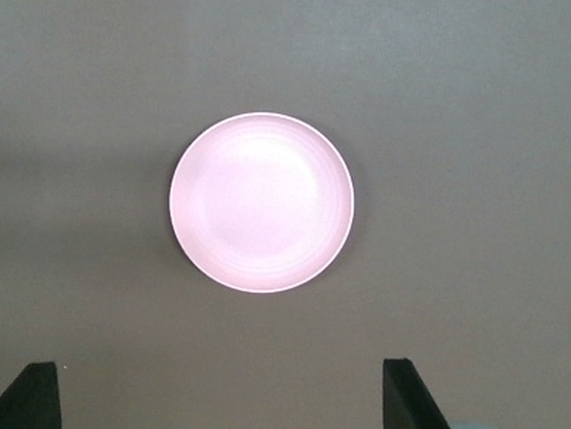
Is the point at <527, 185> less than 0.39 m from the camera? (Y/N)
N.
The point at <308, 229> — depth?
0.608 m.
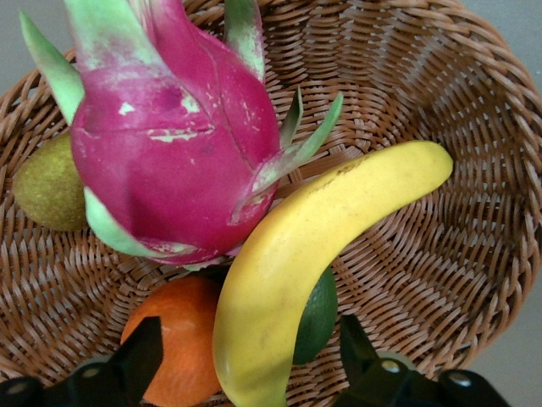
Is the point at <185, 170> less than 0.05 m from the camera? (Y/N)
N.
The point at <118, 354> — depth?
0.118 m.
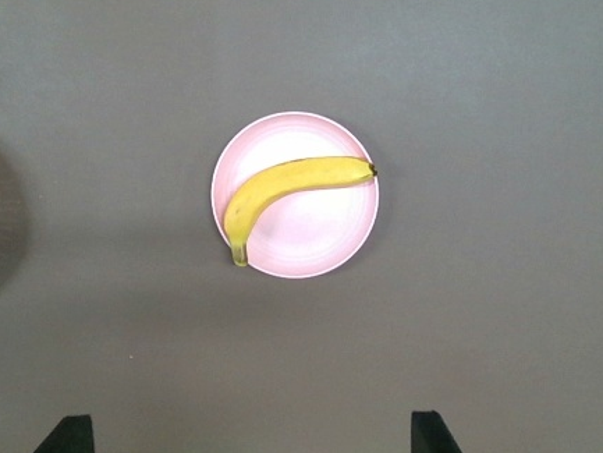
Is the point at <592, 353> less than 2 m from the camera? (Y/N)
Y.
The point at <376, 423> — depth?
0.705 m.
